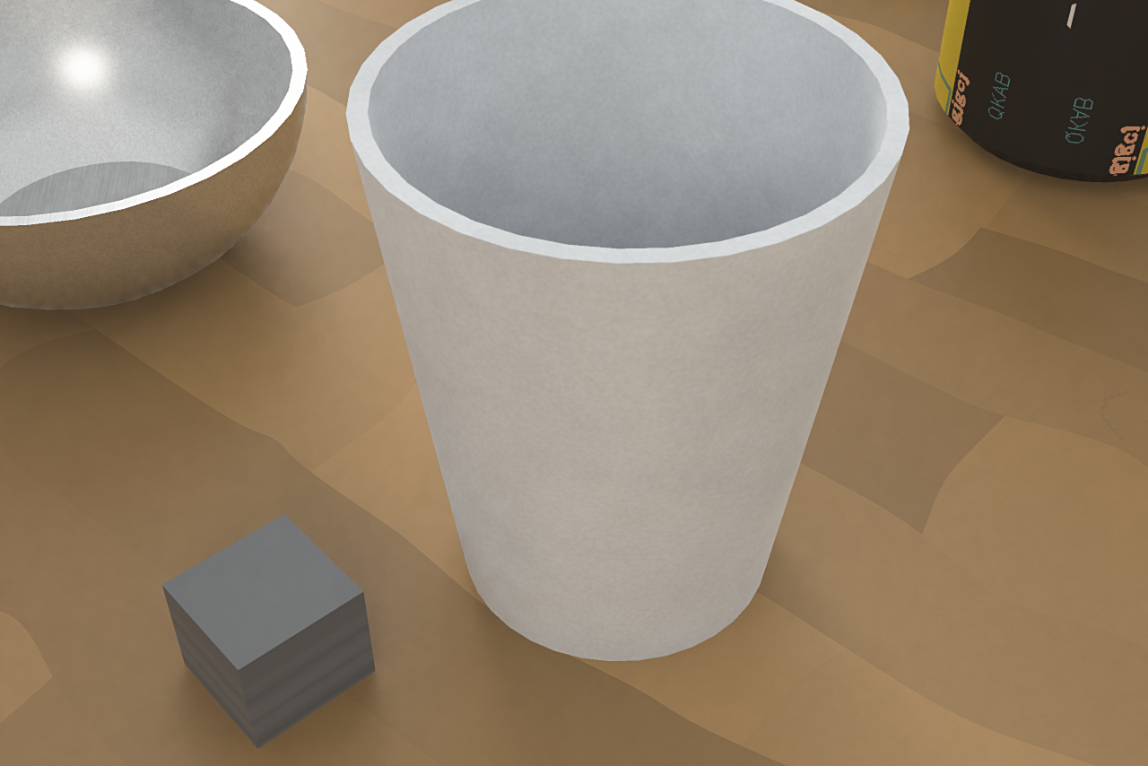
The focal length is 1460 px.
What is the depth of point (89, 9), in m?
0.35
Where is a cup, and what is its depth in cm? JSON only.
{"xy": [623, 361], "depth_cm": 19.2}
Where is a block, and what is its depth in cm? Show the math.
Location: (271, 629)
Opposite edges: (222, 550), (324, 704)
Apparent span = sqrt((324 - 222)^2 + (704 - 550)^2) = 185 px
Physical span ≈ 3.0 cm
Depth = focal length * physical span / apparent span = 1460 * 3.0 / 185 = 23.7 cm
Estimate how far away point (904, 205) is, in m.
0.35
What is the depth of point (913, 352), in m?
0.31
